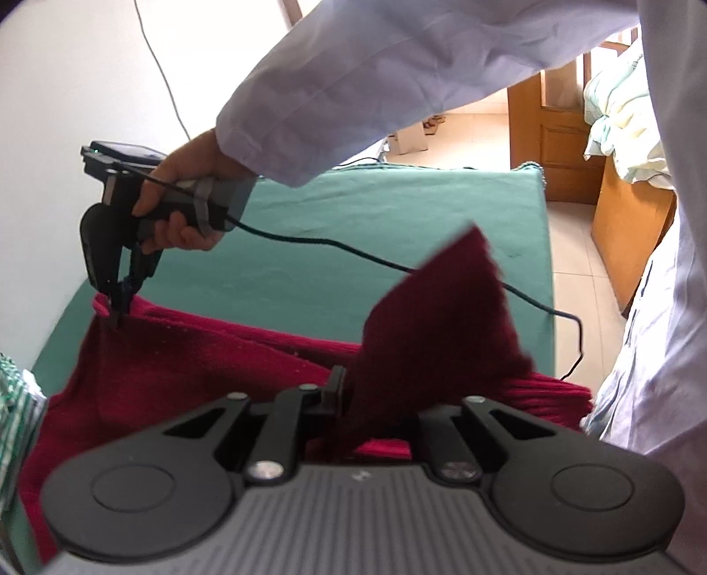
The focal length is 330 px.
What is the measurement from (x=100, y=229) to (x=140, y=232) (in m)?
0.037

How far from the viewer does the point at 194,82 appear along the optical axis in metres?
0.622

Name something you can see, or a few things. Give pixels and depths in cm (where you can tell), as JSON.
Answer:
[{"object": "black cable", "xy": [398, 266]}, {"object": "wooden door", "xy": [548, 142], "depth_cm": 140.2}, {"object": "green bed cover", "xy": [389, 230], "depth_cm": 27.8}, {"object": "red knitted sweater", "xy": [186, 372]}]

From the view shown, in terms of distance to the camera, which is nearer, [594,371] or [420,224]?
[420,224]

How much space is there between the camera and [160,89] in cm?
54.1

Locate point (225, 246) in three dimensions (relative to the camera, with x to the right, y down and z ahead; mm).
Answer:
(-154, -55, 344)

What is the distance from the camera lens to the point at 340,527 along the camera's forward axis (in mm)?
42

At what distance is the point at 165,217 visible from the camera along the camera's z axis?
8.44 inches

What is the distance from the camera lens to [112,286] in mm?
234

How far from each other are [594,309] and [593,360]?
225mm

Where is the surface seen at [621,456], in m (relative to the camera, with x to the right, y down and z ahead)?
(0.058, 0.036, 0.050)

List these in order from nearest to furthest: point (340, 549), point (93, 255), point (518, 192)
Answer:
point (340, 549) < point (93, 255) < point (518, 192)

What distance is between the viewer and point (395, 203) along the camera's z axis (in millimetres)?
302

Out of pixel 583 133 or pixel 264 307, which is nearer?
pixel 264 307

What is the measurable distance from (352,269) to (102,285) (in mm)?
225

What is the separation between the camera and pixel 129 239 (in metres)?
0.226

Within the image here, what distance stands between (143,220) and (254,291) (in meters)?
0.117

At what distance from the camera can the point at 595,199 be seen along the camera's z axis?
1.407 metres
